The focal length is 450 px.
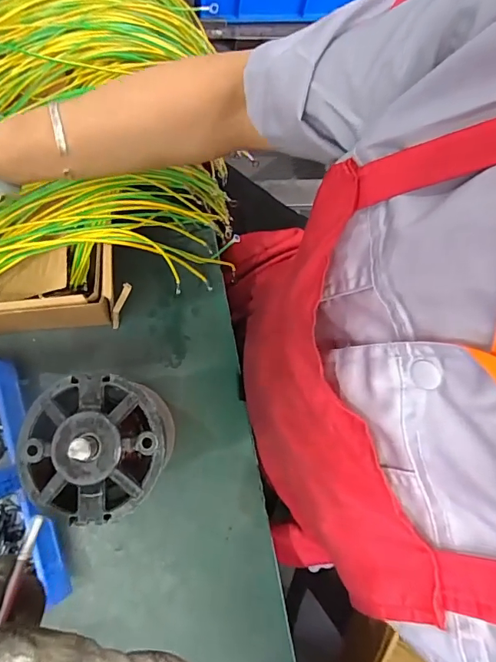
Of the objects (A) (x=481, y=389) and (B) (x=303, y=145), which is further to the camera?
(B) (x=303, y=145)

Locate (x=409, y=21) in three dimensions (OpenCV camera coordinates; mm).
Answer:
(85, -170, 243)

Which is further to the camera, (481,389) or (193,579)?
(193,579)

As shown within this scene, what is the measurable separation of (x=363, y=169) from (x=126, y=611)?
0.41m

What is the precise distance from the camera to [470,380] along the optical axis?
22.0 centimetres

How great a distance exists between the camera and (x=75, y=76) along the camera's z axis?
39.4cm

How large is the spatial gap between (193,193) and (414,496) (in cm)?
34.2

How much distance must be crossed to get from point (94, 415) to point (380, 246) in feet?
0.56

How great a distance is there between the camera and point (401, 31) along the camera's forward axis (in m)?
0.25

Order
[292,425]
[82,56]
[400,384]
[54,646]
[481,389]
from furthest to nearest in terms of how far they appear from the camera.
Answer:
[82,56], [292,425], [400,384], [481,389], [54,646]

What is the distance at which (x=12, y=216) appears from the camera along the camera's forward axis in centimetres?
36.6

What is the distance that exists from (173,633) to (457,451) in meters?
0.33

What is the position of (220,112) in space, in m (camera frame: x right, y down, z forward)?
(-0.024, -0.172, 0.332)

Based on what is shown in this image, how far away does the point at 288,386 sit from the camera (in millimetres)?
320

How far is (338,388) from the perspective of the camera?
0.28 metres

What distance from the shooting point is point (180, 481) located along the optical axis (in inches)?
17.21

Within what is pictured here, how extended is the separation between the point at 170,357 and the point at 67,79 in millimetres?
298

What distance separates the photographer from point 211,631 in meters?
0.42

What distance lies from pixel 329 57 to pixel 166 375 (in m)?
0.31

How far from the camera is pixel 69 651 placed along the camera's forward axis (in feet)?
0.49

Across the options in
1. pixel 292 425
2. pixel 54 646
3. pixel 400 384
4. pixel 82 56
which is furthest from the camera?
pixel 82 56

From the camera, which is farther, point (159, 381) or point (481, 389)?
point (159, 381)

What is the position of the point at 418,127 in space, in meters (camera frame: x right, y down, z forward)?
(0.082, -0.103, 0.229)
